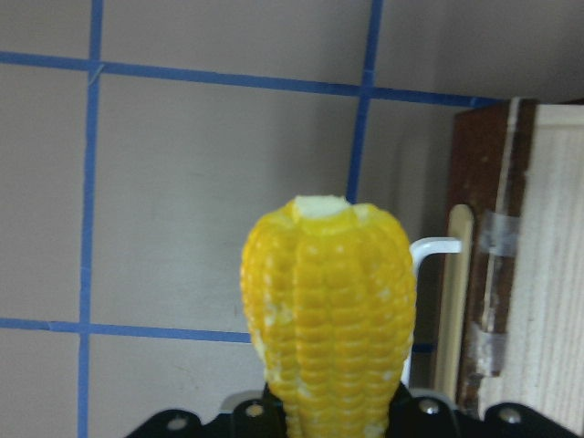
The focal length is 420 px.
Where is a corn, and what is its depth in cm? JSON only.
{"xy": [329, 283], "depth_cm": 10.1}
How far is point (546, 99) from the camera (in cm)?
40.0
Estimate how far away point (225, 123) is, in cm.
38.8
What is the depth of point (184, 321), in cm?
41.1
